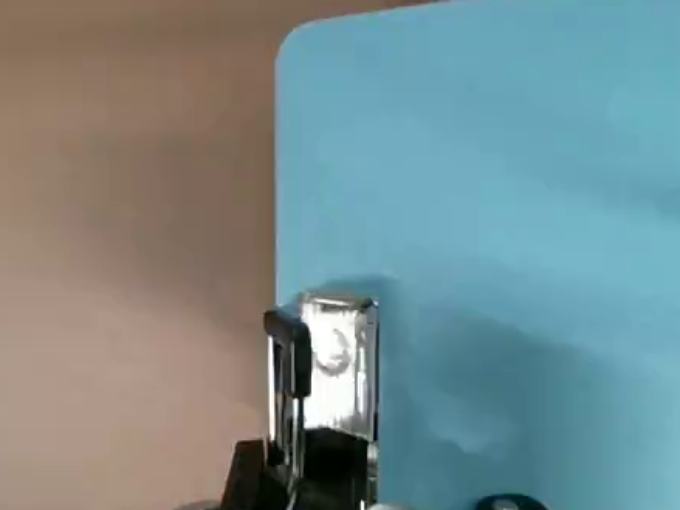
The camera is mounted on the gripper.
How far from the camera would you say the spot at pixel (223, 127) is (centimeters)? Around 17.1 centimeters.
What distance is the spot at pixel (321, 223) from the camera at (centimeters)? Looks like 13.8 centimeters.
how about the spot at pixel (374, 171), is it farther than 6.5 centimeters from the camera Yes.
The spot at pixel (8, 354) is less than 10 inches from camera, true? Yes.
